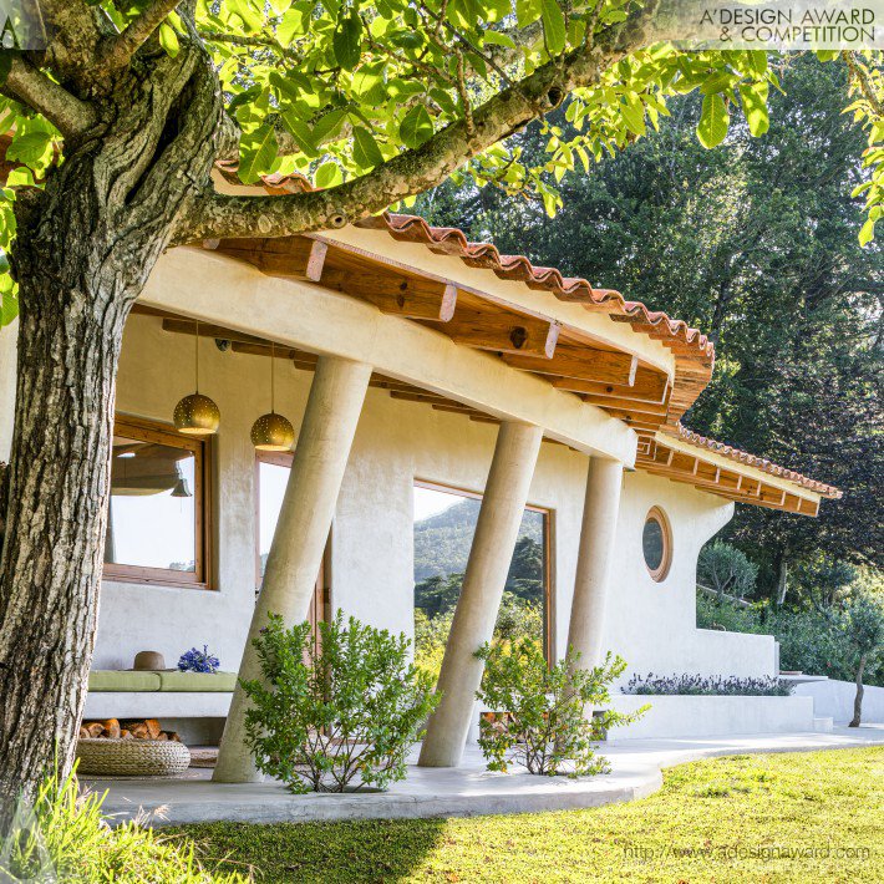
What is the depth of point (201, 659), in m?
9.383
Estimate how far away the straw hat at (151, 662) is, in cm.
902.3
